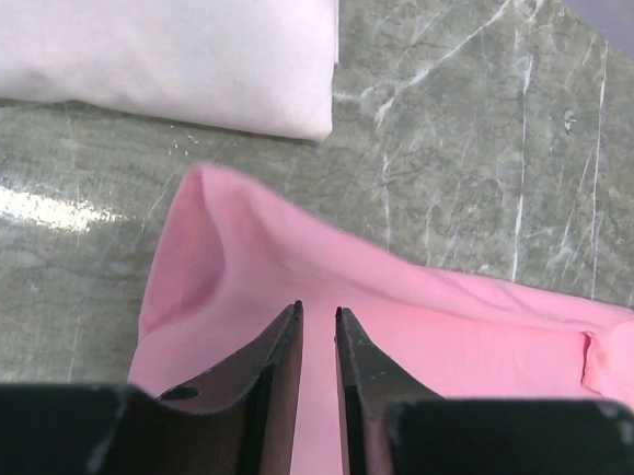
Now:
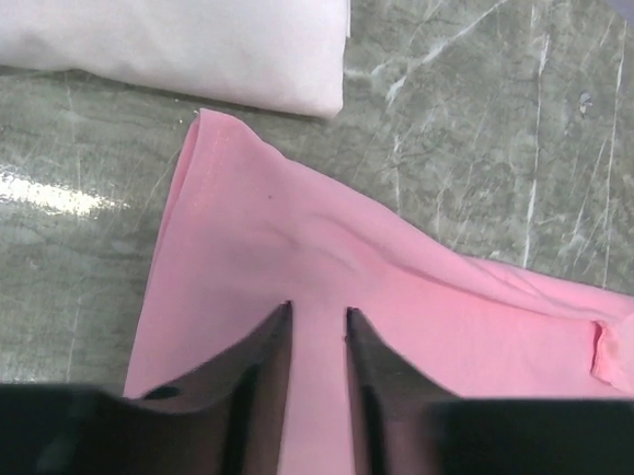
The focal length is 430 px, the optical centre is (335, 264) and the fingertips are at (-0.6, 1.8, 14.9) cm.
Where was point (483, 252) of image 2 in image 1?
[472, 266]
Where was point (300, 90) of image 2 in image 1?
[291, 115]
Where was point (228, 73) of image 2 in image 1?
[222, 102]
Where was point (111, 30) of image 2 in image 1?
[109, 64]
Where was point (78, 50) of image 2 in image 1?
[78, 84]
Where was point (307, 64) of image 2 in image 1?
[297, 90]
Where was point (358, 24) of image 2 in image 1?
[346, 50]
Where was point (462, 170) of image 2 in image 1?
[450, 187]
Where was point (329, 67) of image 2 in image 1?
[318, 92]
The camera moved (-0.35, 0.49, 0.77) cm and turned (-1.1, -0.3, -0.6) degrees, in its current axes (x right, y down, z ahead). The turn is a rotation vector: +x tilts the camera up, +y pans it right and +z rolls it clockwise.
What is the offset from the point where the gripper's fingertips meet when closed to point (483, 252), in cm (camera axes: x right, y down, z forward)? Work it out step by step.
In image 1: (472, 266)
Lens distortion: small
Corrected for the turn = (472, 266) rotated by (1.1, 0.3, 0.6) degrees = (475, 259)
Disparity in x = 475 - 483 = -8 px, too small to triangulate
Estimated depth: about 30.6 cm
Right of the camera = (x - centre x) * depth / focal length = (483 - 335) * 30.6 / 430 = 10.5 cm
Down from the camera = (y - centre y) * depth / focal length = (252 - 264) * 30.6 / 430 = -0.9 cm
Offset = (right, down, depth) - fingertips = (10.5, -0.9, 30.6) - (-0.6, 1.8, 14.9) = (11.1, -2.7, 15.7) cm
Between the fingers? no
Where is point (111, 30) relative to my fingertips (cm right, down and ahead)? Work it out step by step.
In image 1: (109, 64)
Lens distortion: small
Corrected for the turn = (109, 64) rotated by (1.1, 0.3, 0.6) degrees = (112, 52)
Disparity in y = 52 - 30 = 22 px
Pixels from centre = 52 - 264 = -212 px
Depth = (focal length * move down - pixels from centre * move ahead) / disparity = (430 * 0.49 - (-212) * 0.77) / 22 = (210.7 - (-163.24)) / 22 = 373.94 / 22 = 17.0 cm
Right of the camera: about -9.0 cm
Down from the camera: about -9.4 cm
Offset = (right, down, depth) - fingertips = (-9.0, -9.4, 17.0) - (-0.6, 1.8, 14.9) = (-8.4, -11.2, 2.1) cm
Between the fingers? no
